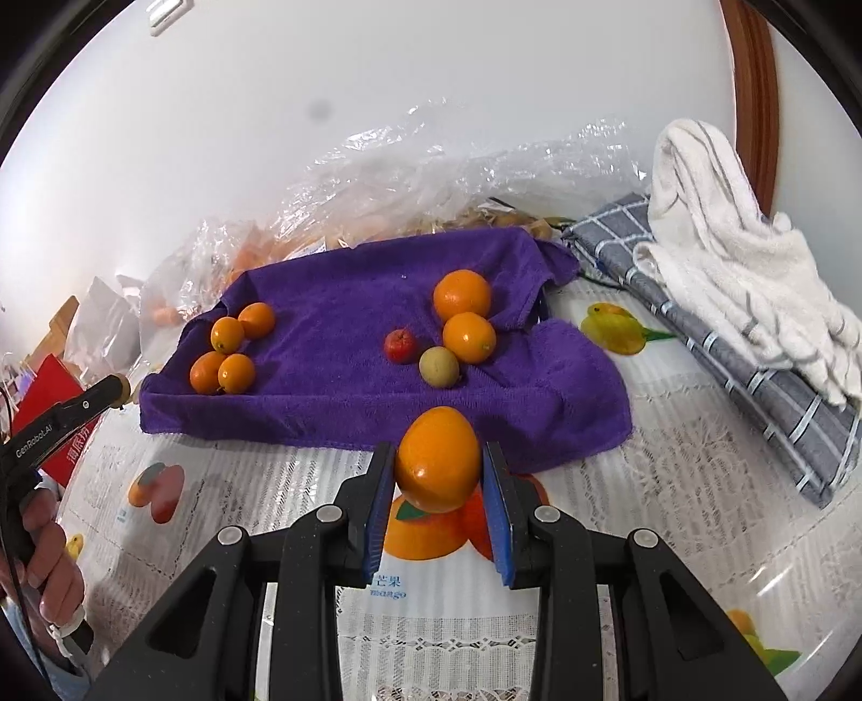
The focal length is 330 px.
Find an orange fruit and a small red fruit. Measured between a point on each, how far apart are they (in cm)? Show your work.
Orange fruit: at (468, 334), depth ≈ 19.9 cm
Small red fruit: at (399, 346), depth ≈ 21.7 cm
Gap in the image plane ≈ 4.4 cm
Depth gap = 21.7 − 19.9 = 1.8 cm
Straight-line distance = √(gap in the image plane² + depth gap²) = √(4.4² + 1.8²) = 4.8 cm
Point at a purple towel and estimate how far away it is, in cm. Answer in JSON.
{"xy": [549, 395], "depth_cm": 14.4}
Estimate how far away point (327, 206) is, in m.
0.34
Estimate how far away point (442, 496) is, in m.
0.10
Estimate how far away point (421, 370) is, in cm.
19.9
